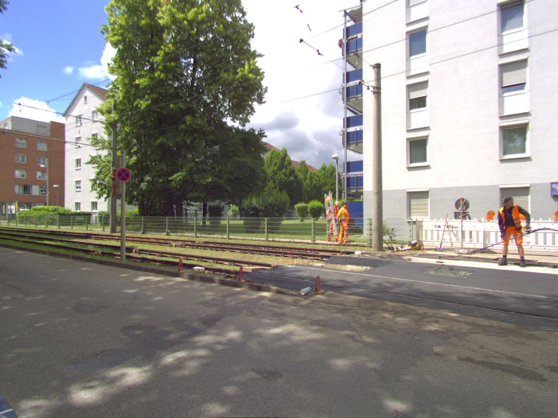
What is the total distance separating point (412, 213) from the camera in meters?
18.7

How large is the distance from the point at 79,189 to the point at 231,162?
1135 inches

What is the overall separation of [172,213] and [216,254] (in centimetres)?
1422

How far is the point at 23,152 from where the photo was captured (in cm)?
6088

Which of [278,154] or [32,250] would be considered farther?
[278,154]

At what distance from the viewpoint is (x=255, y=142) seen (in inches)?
978

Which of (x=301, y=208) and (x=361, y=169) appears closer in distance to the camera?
(x=361, y=169)

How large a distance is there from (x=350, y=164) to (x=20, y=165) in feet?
212

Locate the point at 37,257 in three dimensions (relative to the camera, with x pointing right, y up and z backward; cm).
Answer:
(-755, -147, -1034)

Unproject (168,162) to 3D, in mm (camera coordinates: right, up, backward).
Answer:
(-7605, 3137, -23480)

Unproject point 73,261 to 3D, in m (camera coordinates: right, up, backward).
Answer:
(-5.81, -1.46, -9.46)

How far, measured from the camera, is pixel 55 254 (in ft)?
36.0

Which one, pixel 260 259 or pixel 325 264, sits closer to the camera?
pixel 325 264

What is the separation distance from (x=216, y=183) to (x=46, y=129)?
58354 millimetres

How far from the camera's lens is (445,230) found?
40.6 ft

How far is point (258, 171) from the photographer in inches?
914

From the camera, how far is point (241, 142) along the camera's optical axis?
75.7 ft

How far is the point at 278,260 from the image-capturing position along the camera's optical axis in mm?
11328

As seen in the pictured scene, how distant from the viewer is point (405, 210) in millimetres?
18783

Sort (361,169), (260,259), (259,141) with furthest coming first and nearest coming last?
(259,141)
(361,169)
(260,259)

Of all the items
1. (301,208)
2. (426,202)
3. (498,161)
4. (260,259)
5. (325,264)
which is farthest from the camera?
(301,208)

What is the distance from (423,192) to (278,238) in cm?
775

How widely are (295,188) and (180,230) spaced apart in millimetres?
38236
